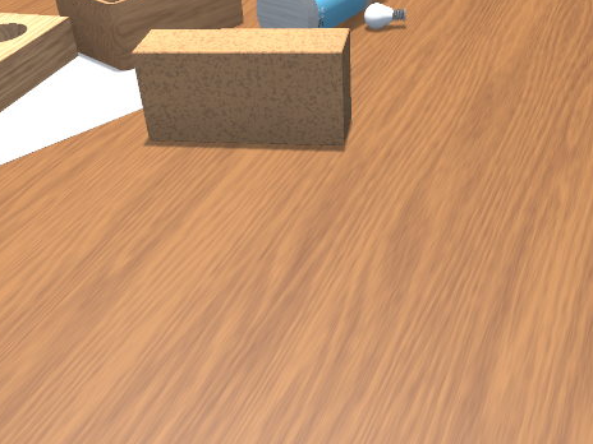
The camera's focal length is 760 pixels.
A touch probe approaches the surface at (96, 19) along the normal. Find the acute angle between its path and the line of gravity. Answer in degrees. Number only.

90

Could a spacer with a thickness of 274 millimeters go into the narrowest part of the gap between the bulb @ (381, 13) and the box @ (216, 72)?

no

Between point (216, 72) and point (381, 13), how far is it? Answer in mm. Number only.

234

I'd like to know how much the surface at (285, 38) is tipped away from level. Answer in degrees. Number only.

0

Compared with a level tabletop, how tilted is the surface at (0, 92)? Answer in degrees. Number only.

90

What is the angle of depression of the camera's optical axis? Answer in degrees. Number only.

34

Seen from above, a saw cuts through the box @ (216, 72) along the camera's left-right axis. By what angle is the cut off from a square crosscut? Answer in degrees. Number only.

77

